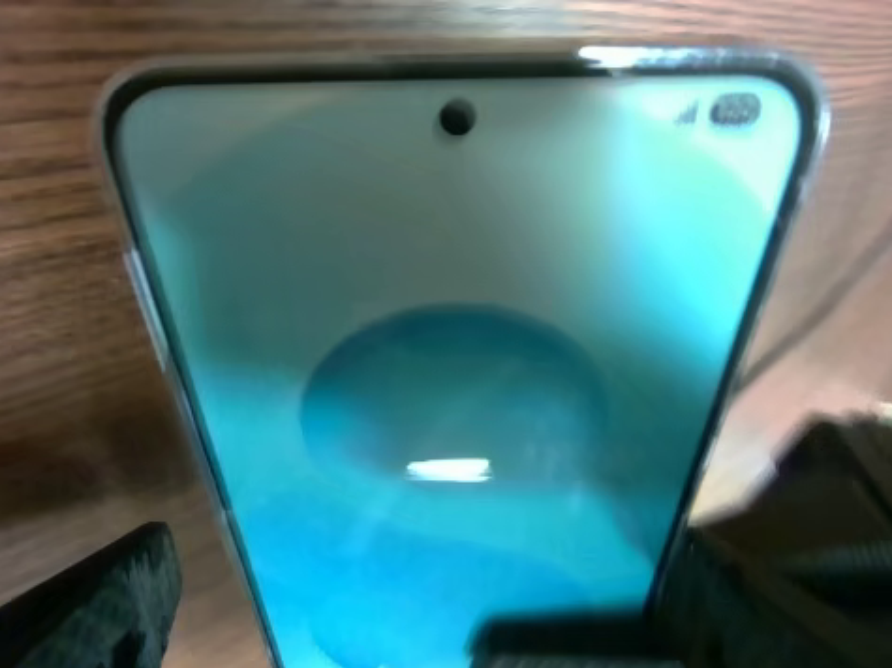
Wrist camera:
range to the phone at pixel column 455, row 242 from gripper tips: 5.4 cm
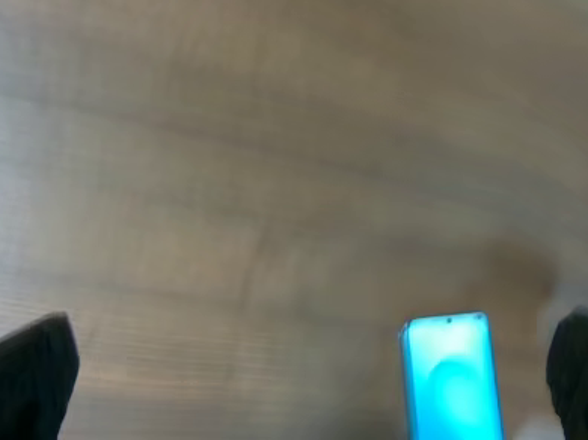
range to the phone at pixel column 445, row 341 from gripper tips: 25.0 cm
